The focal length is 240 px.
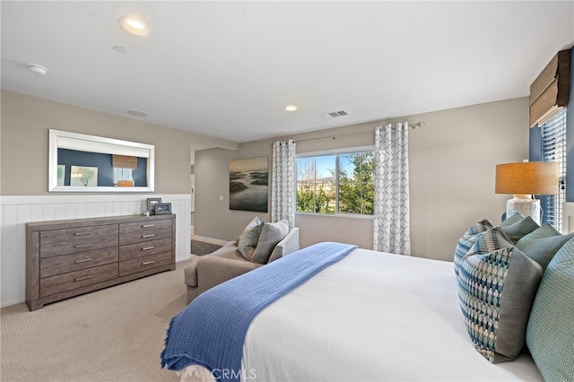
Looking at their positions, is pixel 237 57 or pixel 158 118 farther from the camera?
pixel 158 118

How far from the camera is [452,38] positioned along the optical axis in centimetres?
179

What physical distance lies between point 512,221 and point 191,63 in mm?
2876

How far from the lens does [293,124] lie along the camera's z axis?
4.15 metres

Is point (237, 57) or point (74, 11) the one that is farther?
point (237, 57)

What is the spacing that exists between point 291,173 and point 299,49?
294 cm

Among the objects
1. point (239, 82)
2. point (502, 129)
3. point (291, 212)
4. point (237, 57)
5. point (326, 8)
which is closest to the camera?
point (326, 8)

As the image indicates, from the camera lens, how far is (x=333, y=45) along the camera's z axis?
189cm

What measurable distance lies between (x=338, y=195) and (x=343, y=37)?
9.96 feet

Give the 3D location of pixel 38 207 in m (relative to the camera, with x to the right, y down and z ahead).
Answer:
(-3.04, 0.20, 2.95)

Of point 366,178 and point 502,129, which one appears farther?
point 366,178

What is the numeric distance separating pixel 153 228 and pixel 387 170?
3690mm

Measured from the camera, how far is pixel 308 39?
1819 millimetres

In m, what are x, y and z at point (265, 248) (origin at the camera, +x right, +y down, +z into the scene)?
(-0.24, 0.64, 2.69)

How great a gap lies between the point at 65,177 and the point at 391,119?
4.71 m

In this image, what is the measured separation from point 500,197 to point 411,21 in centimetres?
266

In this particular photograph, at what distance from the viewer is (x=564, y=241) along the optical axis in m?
1.01

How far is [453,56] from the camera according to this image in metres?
2.04

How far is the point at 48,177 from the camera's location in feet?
9.99

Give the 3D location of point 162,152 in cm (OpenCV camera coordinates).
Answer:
(-218, -67, 425)

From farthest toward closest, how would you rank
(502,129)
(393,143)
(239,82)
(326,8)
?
(393,143)
(502,129)
(239,82)
(326,8)

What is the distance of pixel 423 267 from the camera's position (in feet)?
6.53

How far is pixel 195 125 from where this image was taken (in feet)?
13.9
